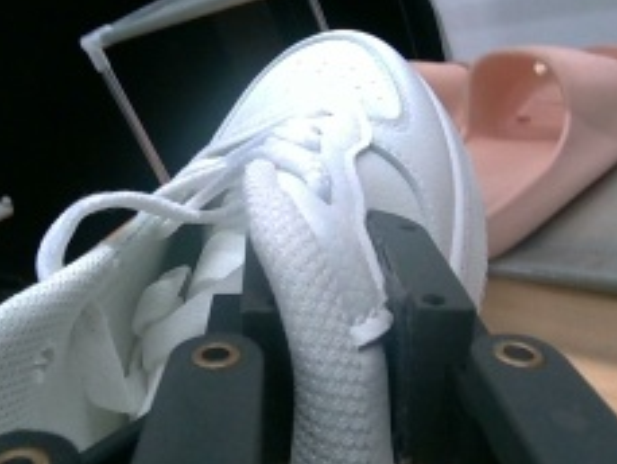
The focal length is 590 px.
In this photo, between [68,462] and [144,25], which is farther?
[144,25]

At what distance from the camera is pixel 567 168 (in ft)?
1.13

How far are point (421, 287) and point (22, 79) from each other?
1322 millimetres

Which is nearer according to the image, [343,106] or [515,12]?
[343,106]

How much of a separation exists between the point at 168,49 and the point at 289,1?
13.89 inches

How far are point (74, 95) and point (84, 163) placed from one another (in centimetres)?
15.3

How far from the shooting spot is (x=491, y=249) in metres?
0.33

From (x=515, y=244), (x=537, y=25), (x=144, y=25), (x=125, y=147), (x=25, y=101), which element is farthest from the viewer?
(x=537, y=25)

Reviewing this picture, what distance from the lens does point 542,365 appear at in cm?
7.1

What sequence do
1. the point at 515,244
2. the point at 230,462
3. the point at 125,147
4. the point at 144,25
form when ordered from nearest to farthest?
the point at 230,462 < the point at 515,244 < the point at 144,25 < the point at 125,147

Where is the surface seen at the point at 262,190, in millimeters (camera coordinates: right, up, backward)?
(-8, 8, -106)

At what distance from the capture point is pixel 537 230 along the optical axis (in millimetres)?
352

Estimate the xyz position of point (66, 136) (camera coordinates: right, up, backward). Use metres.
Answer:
(-0.546, 0.216, -1.289)

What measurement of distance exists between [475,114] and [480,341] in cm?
36.2

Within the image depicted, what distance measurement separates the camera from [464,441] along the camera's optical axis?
74 millimetres

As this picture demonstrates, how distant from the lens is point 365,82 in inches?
6.65

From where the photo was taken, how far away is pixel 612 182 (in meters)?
0.36

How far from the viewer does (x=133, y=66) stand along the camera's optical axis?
4.493 feet

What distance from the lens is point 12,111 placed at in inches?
47.25

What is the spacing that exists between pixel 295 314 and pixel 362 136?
0.07 meters

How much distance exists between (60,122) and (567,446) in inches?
54.08

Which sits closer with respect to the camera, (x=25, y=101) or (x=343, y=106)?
(x=343, y=106)

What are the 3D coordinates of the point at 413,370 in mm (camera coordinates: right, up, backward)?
(14, -18, -77)
